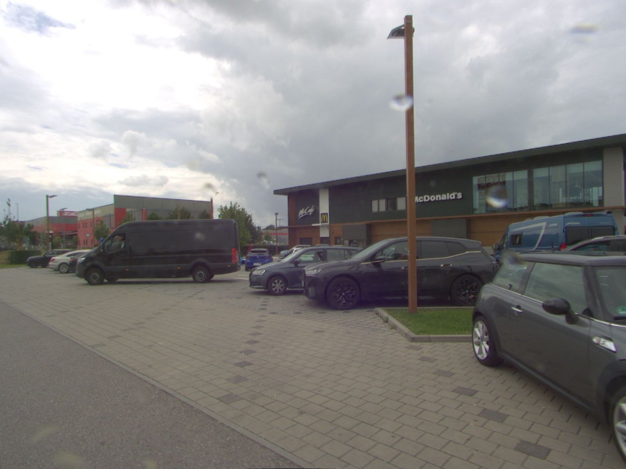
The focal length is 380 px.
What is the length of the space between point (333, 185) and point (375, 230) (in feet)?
25.6

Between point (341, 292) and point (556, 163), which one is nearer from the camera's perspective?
point (341, 292)

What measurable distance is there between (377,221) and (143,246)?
3309cm

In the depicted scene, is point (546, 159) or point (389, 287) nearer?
point (389, 287)

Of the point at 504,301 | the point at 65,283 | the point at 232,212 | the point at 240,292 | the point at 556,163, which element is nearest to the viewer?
the point at 504,301

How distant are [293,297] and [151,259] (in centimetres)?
766

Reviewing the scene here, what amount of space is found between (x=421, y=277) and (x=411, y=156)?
113 inches

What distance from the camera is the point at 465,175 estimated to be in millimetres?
40294

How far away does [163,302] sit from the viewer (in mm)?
10213

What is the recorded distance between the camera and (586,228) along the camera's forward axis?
563 inches

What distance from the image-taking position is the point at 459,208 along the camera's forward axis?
133 feet

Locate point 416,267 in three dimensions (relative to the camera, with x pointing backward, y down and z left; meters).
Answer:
(-7.91, 0.65, -2.08)

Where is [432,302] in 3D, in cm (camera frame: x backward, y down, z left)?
(-1017, 171, -310)

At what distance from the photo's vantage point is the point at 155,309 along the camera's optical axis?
9.15 meters

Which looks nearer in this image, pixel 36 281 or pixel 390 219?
pixel 36 281

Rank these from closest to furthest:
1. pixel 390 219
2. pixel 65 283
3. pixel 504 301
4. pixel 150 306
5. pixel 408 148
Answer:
1. pixel 504 301
2. pixel 408 148
3. pixel 150 306
4. pixel 65 283
5. pixel 390 219

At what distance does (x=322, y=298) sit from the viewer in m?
9.04

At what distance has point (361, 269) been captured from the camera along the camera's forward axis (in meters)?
9.11

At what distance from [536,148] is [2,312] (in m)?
38.1

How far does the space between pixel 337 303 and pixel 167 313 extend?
12.9 ft

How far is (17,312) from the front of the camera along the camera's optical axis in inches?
340

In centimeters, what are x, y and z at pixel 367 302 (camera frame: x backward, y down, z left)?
(-1023, 172, -144)

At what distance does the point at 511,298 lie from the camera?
4.45m
